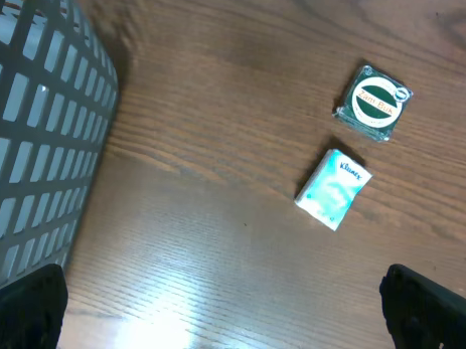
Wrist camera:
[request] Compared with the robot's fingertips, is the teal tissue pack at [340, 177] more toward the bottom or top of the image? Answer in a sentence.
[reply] The teal tissue pack at [340, 177] is closer to the top edge than the robot's fingertips.
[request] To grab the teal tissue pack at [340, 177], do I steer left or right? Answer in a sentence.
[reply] Relative to the gripper, the teal tissue pack at [340, 177] is on the right.
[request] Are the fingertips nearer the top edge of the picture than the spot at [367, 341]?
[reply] Yes.
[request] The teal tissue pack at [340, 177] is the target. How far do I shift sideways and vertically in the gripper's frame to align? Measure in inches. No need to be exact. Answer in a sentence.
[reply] To line the gripper up with the teal tissue pack at [340, 177] in its own frame, it should move 5 in to the right and 4 in down.
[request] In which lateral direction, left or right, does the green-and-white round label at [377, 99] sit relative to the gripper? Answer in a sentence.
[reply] With the gripper as reference, the green-and-white round label at [377, 99] sits to the right.
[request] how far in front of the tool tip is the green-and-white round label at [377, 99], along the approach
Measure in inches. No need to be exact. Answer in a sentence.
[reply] Projected onto the approach axis, the distance from the fingertips to the green-and-white round label at [377, 99] comes to 11 in.
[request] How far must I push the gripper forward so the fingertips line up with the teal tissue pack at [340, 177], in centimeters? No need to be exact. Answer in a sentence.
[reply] To be level with the teal tissue pack at [340, 177], the gripper must still advance 24 cm.
